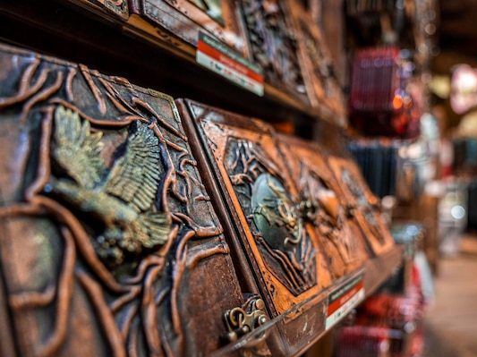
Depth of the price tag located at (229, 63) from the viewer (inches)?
17.0 inches
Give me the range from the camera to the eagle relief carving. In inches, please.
11.0 inches
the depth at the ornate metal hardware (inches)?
12.3 inches
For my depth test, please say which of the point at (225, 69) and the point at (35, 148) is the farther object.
the point at (225, 69)
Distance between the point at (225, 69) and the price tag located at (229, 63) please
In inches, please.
0.3 inches
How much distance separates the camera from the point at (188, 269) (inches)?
11.9 inches
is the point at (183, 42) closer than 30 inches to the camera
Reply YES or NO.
YES
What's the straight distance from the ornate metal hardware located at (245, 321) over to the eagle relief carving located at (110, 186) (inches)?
4.3 inches
